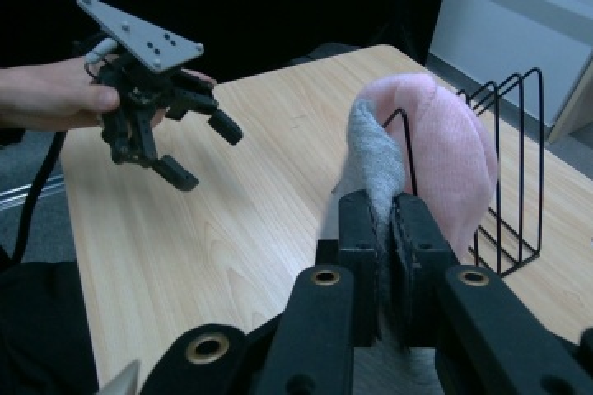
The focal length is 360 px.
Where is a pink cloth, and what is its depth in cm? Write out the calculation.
Pixel: (457, 168)
Endpoints: (399, 75), (484, 213)
Size in pixels = √((484 - 399)² + (213 - 75)²) = 162 px
Physical size ≈ 12.6 cm
Depth = focal length × physical size / size in pixels = 360 × 12.6 / 162 = 28.0 cm
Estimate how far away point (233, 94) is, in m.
0.585
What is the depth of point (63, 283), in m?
0.386
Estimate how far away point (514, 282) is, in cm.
37.3
